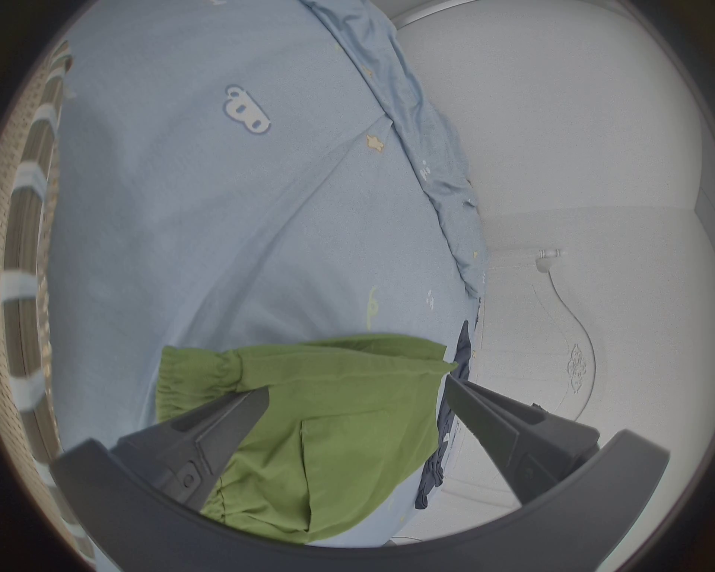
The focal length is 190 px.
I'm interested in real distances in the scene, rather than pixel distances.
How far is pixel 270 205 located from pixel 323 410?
170mm

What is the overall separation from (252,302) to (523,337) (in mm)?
1159

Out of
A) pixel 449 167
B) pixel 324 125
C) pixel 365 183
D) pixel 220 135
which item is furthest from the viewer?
pixel 449 167

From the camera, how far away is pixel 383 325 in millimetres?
247

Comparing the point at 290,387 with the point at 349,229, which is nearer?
the point at 290,387

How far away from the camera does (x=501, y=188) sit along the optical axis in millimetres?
1143

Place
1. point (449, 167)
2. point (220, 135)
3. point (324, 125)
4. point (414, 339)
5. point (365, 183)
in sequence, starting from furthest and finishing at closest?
point (449, 167) > point (414, 339) > point (365, 183) > point (324, 125) > point (220, 135)

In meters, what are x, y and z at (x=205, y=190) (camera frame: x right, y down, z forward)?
(-0.097, -0.061, 0.095)

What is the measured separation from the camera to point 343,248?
19.4 cm

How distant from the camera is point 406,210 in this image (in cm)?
31.4

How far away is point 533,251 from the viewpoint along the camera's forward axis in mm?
959

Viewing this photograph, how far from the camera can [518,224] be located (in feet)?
3.87

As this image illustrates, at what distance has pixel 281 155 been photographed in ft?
0.45

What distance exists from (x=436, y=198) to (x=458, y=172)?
16.2 cm

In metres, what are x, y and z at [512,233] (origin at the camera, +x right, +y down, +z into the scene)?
(1.165, -0.396, 1.180)

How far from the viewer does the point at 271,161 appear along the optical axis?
13.0 cm

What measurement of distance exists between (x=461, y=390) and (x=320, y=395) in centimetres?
10.9

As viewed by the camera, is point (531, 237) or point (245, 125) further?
point (531, 237)

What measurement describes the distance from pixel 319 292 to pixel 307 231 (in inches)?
2.15

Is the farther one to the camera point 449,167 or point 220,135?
point 449,167

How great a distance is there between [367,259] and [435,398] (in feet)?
1.29

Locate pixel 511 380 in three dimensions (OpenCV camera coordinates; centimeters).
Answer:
(73.8, 45.3, 71.0)

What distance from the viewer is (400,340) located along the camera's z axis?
0.26 metres
